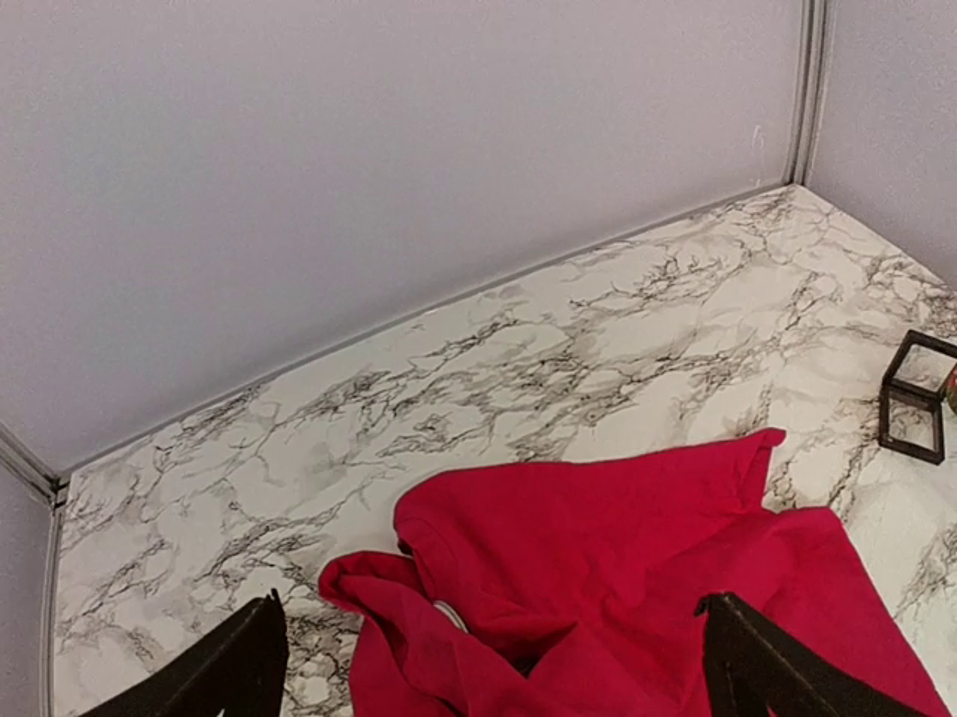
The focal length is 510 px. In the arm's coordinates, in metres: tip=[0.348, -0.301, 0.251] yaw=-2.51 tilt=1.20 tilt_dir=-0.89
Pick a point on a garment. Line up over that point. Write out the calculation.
Garment: pixel (576, 568)
Spot straight below the gripper: (532, 697)
Gap right in the picture ~ 0.027 m
Gap up in the picture ~ 0.103 m
Picture right, in the arm's axes = (cos(yaw), sin(yaw)) = (cos(-2.51), sin(-2.51)) = (-0.807, -0.590)
Picture up, in the arm's axes = (-sin(yaw), cos(yaw)) = (0.590, -0.807)
Move = gap right * picture right + gap up * picture up = 0.027 * (-0.807, -0.590) + 0.103 * (0.590, -0.807) = (0.039, -0.099) m
New position = tip + move = (0.348, -0.301) + (0.039, -0.099) = (0.387, -0.400) m
Length of the move = sqrt(0.039**2 + (-0.099)**2) = 0.106 m
Lined up before the move (within 0.02 m)? 0.106 >= 0.02, so no
